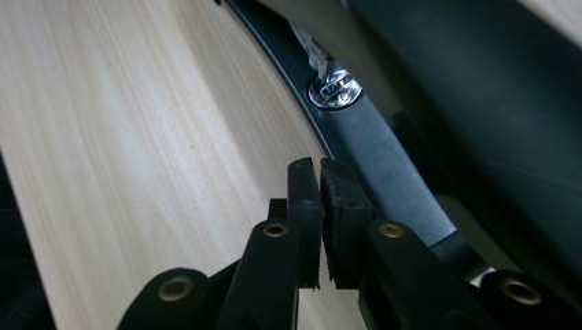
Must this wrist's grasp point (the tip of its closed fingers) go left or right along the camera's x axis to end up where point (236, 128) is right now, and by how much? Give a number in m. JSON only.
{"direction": "left", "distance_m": 0.037}

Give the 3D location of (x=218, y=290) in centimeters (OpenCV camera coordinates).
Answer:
(-1.5, 2.7, 6.3)

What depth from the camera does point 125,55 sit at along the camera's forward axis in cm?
17.1

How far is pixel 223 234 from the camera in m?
0.149

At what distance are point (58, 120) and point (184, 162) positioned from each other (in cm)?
7.9

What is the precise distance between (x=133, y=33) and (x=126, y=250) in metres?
0.123

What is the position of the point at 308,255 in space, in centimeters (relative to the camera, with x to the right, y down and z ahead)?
(0.5, 2.4, 7.9)

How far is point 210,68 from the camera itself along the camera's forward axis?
16.6 centimetres

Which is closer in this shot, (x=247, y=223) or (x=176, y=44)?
(x=247, y=223)

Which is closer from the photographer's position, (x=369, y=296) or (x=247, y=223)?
(x=369, y=296)

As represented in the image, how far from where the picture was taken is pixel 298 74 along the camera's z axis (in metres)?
0.154

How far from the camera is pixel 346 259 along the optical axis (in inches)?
3.10

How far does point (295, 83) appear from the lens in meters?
0.154

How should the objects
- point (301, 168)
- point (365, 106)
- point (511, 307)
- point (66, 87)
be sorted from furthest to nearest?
point (66, 87)
point (365, 106)
point (301, 168)
point (511, 307)

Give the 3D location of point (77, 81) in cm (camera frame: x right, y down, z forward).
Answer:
(-12.2, -4.8, 17.0)

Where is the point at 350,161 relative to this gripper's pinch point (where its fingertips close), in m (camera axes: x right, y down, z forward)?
(0.020, -0.008, 0.029)

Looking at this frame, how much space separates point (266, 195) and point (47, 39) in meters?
0.163

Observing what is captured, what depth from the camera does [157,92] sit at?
16.6 centimetres

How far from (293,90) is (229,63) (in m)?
0.041

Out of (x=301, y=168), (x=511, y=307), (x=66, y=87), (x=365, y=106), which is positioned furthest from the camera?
(x=66, y=87)

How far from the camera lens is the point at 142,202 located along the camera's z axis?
0.506ft

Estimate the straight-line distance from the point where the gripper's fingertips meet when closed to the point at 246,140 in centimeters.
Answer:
5.8

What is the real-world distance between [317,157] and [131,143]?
0.101 m

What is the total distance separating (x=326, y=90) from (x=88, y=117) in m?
0.132

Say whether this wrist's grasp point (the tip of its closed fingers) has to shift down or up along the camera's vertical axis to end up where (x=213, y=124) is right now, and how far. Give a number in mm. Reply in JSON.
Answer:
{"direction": "up", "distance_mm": 28}

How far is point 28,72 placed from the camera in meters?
0.173

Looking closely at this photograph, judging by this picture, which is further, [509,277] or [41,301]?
[41,301]
